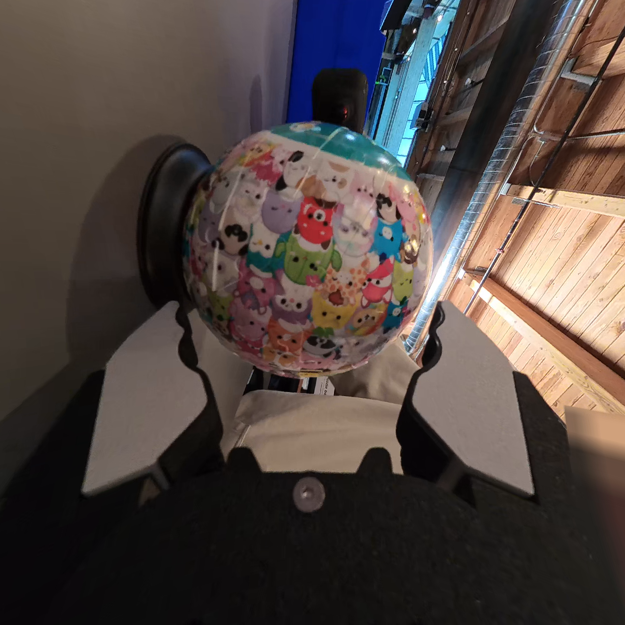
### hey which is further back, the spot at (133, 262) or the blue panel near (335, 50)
The blue panel near (335, 50) is further.

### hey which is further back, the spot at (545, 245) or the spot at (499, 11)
The spot at (499, 11) is further.

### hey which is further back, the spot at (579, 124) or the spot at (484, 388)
The spot at (579, 124) is further.

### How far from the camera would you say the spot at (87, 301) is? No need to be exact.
3 in.

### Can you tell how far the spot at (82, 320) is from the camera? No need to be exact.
It's 3 in away.

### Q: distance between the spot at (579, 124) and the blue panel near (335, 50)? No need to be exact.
About 175 in.

